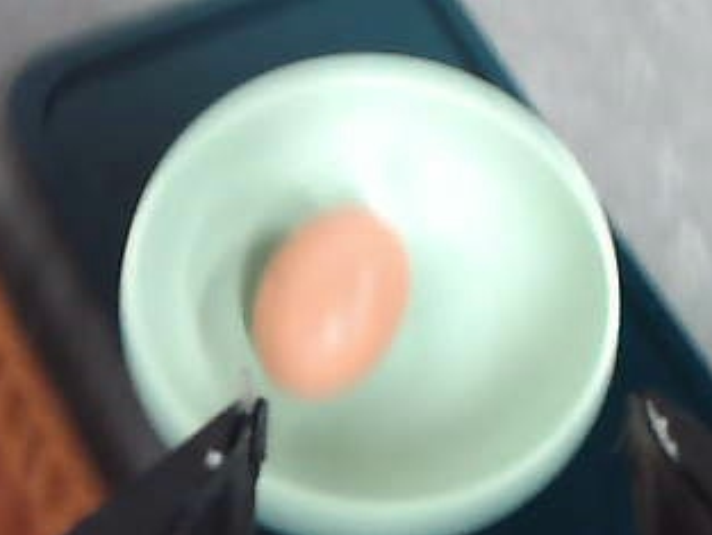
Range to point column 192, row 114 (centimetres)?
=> 36.4 centimeters.
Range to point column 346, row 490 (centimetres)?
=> 28.2 centimeters.
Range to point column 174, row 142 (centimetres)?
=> 36.1 centimeters.
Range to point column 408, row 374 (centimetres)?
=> 33.7 centimeters.
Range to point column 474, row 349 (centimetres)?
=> 33.3 centimeters.
